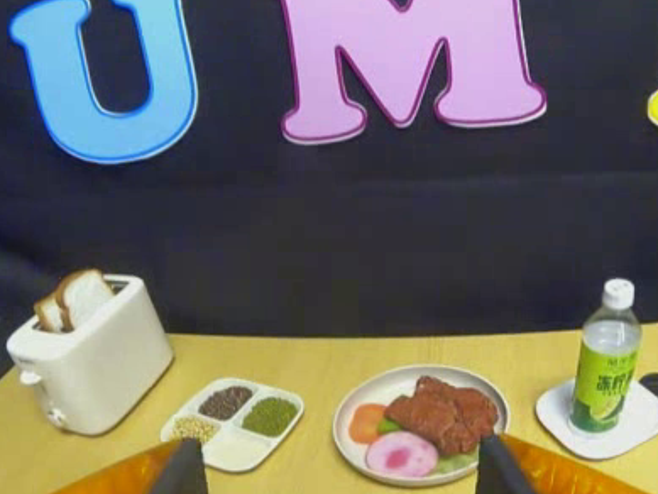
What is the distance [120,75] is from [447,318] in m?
0.655

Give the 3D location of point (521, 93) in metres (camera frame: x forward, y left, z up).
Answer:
(0.666, -0.250, 0.228)

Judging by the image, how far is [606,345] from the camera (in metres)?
0.464

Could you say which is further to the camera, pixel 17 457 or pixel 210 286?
pixel 210 286

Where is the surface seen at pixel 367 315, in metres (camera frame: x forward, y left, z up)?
(0.869, -0.061, -0.124)

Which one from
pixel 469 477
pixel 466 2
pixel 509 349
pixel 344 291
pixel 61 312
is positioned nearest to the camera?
pixel 469 477

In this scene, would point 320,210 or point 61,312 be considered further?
point 320,210

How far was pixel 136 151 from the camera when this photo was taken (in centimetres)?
80.1

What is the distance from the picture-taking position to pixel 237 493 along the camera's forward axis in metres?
0.555

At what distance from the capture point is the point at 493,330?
844 millimetres

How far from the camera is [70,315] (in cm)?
67.7

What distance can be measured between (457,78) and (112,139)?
520 mm

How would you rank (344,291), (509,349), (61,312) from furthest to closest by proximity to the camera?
(344,291) > (509,349) > (61,312)

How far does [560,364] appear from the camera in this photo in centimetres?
68.6

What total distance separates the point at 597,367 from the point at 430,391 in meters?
0.220

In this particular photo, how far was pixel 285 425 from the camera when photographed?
2.099 ft

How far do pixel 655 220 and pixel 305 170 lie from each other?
52.5cm

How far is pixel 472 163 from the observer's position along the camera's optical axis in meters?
0.726

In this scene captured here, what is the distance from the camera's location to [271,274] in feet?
2.835

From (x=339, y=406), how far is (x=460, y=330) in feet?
0.982

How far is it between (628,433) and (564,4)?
59.7cm

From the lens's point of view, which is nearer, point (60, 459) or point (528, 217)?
point (60, 459)

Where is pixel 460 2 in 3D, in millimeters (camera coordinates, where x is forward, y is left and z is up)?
(619, -164, 351)
